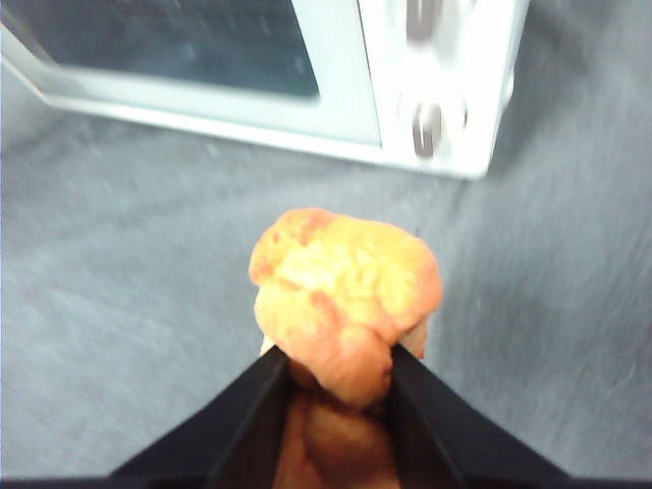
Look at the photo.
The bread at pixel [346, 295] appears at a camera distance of 10.4 centimetres.
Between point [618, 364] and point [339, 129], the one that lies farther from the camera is point [339, 129].
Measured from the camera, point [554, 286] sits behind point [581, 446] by 3.7 centimetres.
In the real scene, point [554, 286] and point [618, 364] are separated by 5.2 centimetres, point to point.
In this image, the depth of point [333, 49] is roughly 23.0 centimetres.
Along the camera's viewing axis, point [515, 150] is 31.9 centimetres out.
